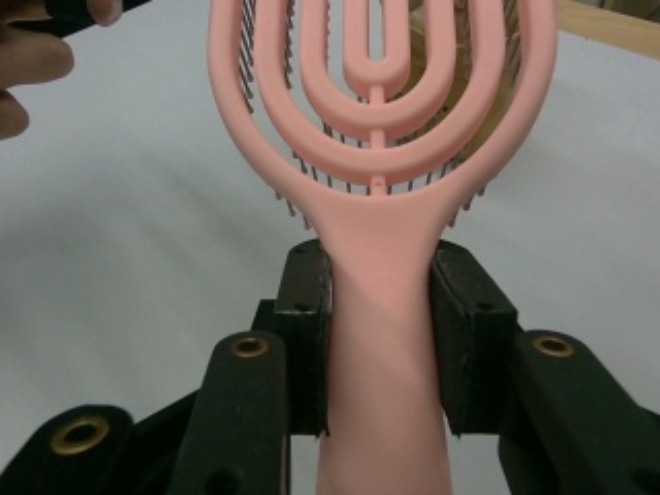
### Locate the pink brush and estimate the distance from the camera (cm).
[380, 135], 9 cm

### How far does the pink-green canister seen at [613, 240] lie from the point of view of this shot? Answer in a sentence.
I can't answer that: there isn't a pink-green canister in the photo.

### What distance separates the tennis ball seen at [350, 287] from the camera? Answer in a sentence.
This photo doesn't show any tennis ball.

